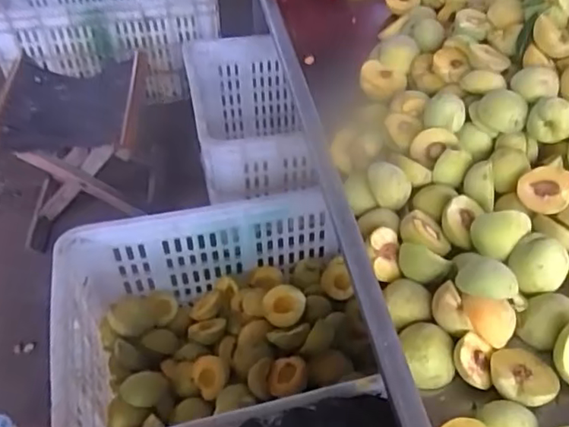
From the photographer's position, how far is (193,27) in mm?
1437

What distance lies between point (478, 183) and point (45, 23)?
1140 mm

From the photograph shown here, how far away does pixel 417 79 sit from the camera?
83.5 centimetres

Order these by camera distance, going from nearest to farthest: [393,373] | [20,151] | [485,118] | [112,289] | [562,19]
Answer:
[393,373] → [485,118] → [562,19] → [112,289] → [20,151]

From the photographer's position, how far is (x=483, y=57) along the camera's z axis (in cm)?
76.4

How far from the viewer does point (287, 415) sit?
2.015 feet

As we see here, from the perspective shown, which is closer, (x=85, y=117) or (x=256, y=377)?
(x=256, y=377)

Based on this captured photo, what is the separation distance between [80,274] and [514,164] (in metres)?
0.63

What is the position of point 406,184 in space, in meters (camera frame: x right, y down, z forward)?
(0.142, -0.034, 0.682)

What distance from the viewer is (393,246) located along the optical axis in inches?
24.35

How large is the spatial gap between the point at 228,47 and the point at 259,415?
84.1 centimetres

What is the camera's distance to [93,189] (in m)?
1.20

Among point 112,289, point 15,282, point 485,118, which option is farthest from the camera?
point 15,282

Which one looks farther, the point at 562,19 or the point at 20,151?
the point at 20,151

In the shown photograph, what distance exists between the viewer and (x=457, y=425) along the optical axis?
0.47 m

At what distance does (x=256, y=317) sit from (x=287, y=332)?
67 mm

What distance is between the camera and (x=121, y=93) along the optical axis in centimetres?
112.7

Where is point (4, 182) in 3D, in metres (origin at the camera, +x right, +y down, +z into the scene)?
(-0.582, -0.061, 1.324)

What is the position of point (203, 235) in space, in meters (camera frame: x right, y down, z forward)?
(-0.119, 0.035, 0.912)

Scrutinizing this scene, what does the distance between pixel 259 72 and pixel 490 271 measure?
855mm

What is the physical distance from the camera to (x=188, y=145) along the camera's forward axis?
5.154 feet

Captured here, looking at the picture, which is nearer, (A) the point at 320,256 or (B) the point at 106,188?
(A) the point at 320,256

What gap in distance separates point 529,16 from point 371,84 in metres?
0.23
